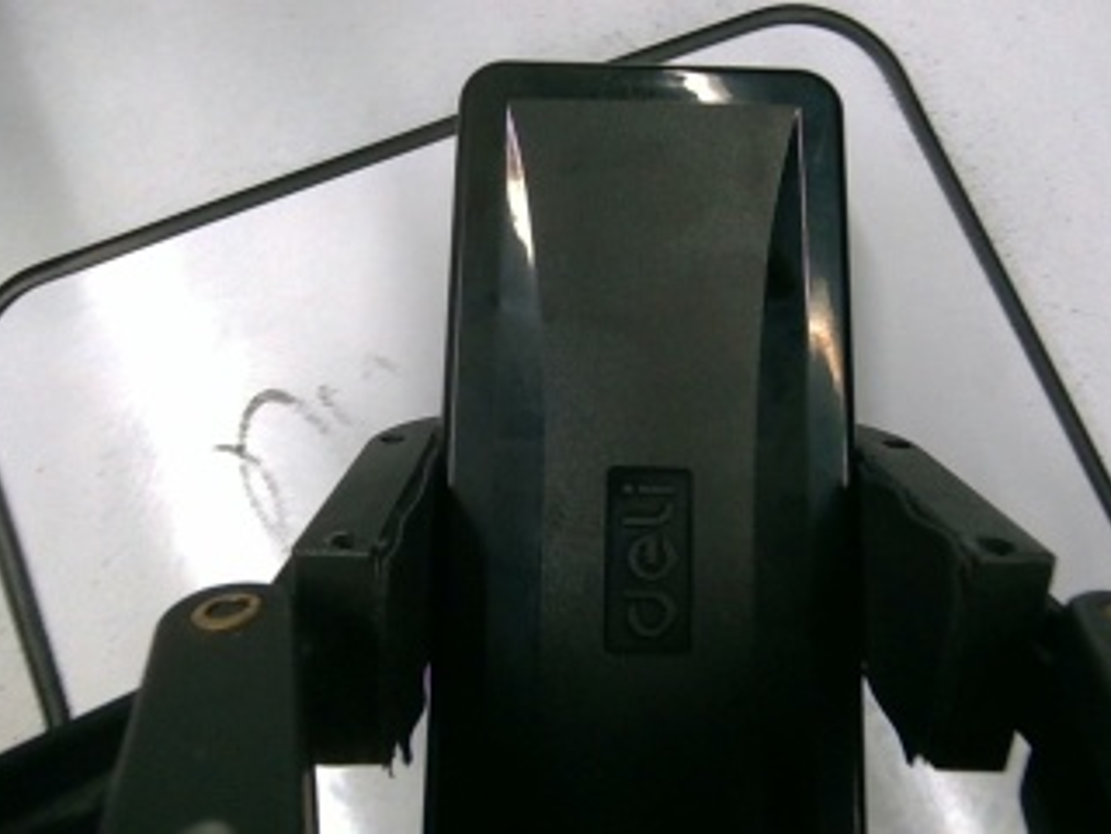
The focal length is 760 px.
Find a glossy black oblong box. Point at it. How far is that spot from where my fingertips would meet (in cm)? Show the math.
Where the fingertips would meet: pixel (617, 460), depth ≈ 11.2 cm
Glossy black oblong box: pixel (647, 658), depth ≈ 7.4 cm
Forward = object depth - fingertip depth = 7.4 - 11.2 = -3.8 cm
Right of the fingertips ≈ 0.0 cm
Down from the fingertips ≈ 1.7 cm
Total distance = √(forward² + right² + down²) = √((-3.8)² + 0.0² + 1.7²) = 4.2 cm
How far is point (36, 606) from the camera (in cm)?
11.1
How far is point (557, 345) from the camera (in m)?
0.079
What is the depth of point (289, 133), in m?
0.127
